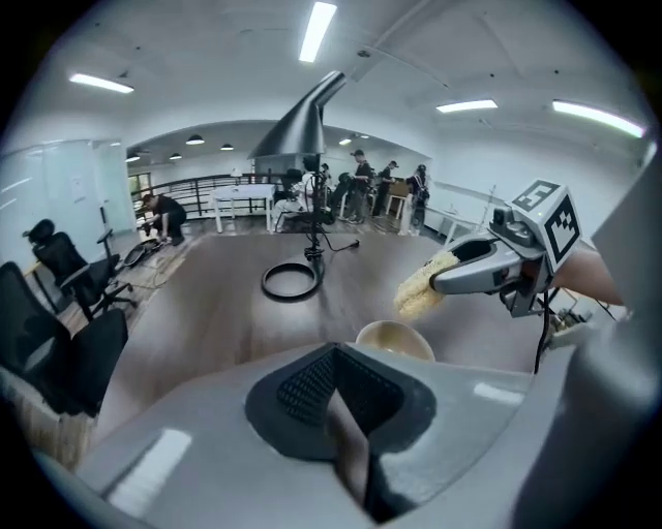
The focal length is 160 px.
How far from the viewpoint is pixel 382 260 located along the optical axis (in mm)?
534

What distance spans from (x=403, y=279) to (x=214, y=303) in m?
0.490

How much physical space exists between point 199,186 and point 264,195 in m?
2.048

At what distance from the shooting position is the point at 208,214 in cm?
294.7

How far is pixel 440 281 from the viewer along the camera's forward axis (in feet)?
0.498

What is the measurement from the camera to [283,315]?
0.284 meters

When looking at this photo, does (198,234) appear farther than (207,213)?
No

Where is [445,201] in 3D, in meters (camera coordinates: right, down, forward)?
(2.780, -1.593, 3.227)

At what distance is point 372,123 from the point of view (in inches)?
109.69

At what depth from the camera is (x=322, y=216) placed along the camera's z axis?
2244 millimetres

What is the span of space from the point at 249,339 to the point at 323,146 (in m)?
0.357

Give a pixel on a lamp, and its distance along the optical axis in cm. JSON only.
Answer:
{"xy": [302, 133], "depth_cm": 21.7}

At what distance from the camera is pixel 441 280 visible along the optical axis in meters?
0.150

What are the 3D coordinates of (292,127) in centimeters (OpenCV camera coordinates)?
(-6.9, -23.7, 21.0)

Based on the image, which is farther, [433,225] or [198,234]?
[433,225]

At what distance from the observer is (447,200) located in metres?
3.171

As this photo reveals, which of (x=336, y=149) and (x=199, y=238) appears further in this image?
(x=336, y=149)

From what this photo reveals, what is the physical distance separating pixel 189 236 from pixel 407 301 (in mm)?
3344
